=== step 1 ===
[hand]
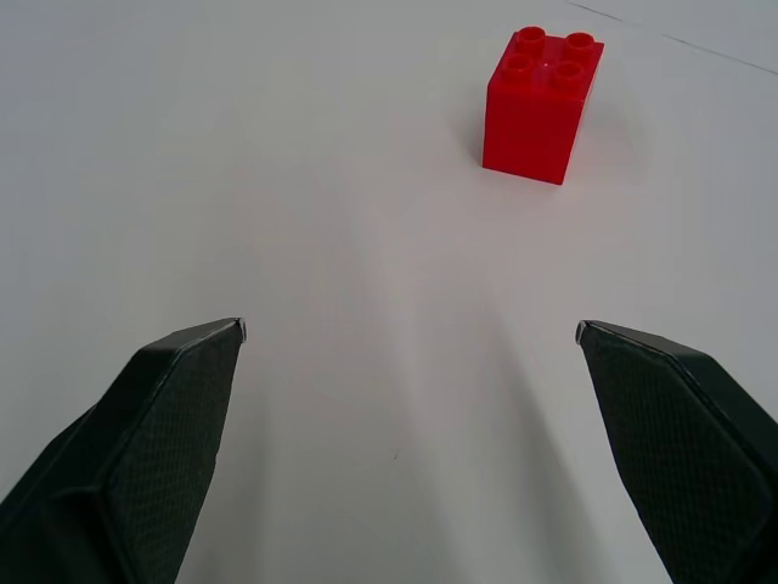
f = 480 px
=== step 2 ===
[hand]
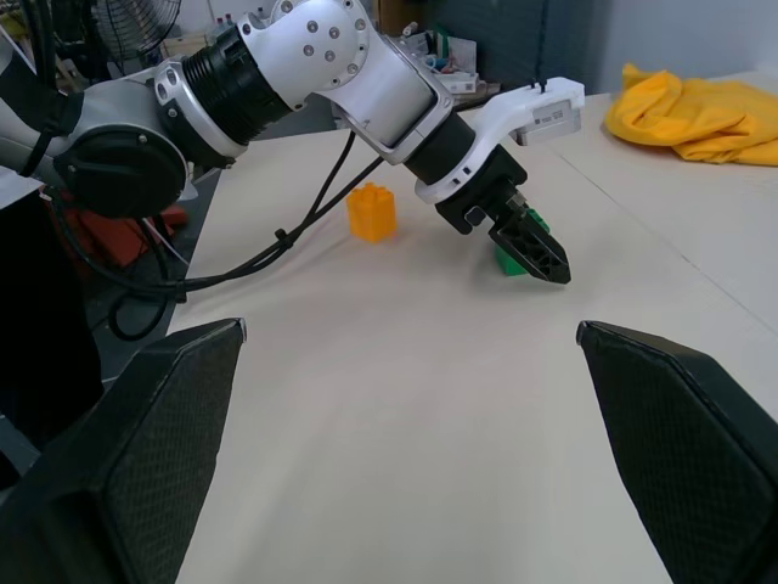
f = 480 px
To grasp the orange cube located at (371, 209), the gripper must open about 4 centimeters.
